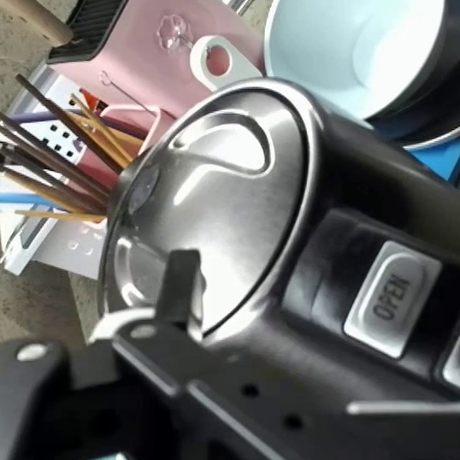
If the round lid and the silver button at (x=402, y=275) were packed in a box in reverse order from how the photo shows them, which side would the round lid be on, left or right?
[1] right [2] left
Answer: 1
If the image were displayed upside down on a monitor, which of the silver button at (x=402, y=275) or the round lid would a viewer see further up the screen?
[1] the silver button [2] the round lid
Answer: 1
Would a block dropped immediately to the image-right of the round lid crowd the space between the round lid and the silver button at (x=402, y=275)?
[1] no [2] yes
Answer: 2
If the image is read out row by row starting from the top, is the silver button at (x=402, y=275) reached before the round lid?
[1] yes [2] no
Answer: 2
